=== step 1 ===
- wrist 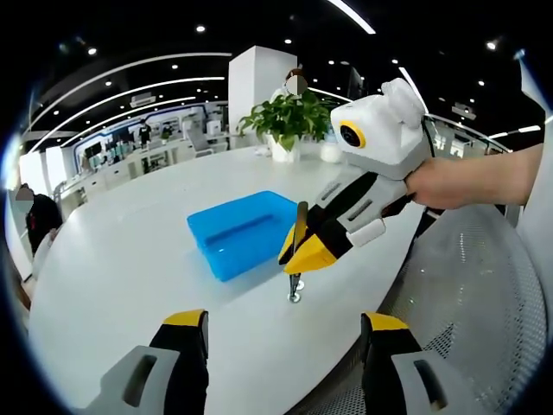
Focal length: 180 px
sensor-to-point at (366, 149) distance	13 centimeters.
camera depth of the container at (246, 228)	33 centimeters.
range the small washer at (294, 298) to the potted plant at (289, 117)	63 centimeters.
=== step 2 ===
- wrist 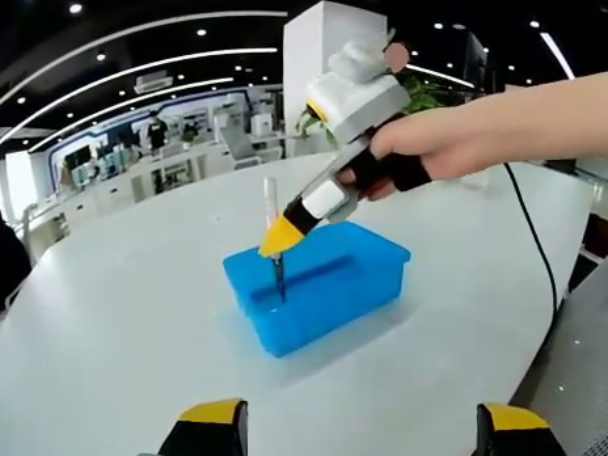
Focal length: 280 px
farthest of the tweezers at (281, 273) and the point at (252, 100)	The point at (252, 100).
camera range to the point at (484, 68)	134 centimeters.
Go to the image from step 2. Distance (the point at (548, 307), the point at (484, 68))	185 centimeters.
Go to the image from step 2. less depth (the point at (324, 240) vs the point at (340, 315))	The point at (340, 315).
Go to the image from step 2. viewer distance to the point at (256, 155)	248 centimeters.
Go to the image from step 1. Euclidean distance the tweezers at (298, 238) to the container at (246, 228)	18 centimeters.
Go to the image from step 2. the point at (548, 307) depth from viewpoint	22 centimeters.
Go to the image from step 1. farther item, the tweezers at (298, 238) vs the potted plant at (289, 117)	The potted plant.
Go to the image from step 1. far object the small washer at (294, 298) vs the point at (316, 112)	The point at (316, 112).
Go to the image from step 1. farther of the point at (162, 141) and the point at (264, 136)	The point at (162, 141).
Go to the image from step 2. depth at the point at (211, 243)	48 centimeters.
